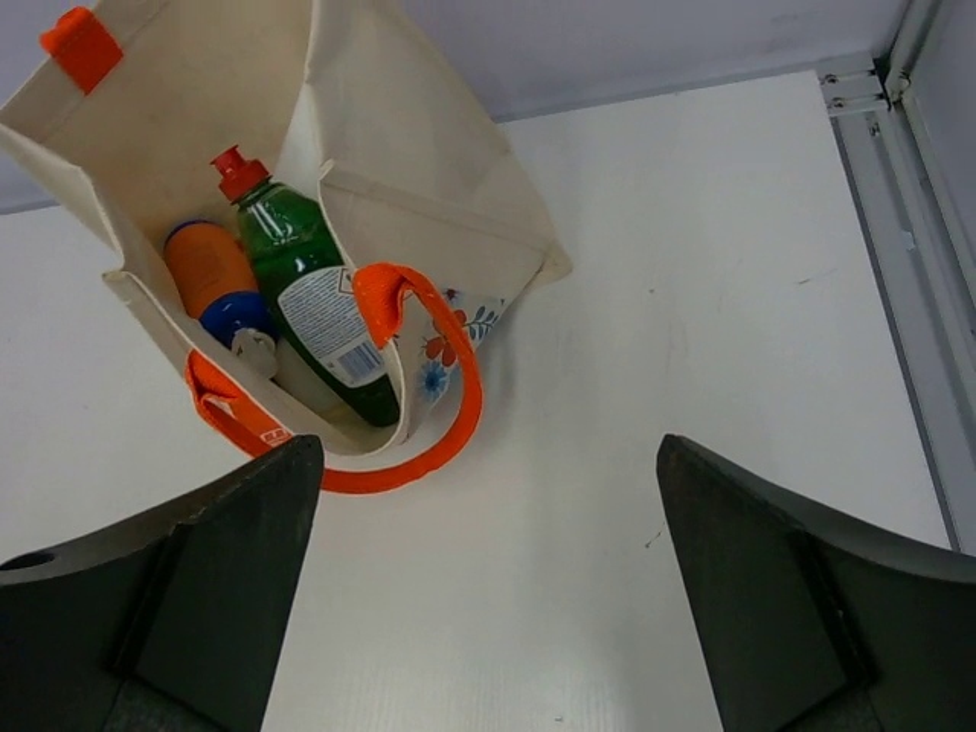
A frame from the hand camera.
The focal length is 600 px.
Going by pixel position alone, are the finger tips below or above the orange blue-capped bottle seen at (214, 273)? The finger tips appear below the orange blue-capped bottle seen at (214, 273) in the photo.
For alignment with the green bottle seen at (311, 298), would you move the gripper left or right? From what I can see, left.
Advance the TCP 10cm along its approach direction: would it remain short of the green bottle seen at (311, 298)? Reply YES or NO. YES.
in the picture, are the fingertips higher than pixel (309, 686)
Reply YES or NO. YES.
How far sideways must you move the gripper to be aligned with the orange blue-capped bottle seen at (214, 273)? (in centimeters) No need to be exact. Best guess: 19cm left.
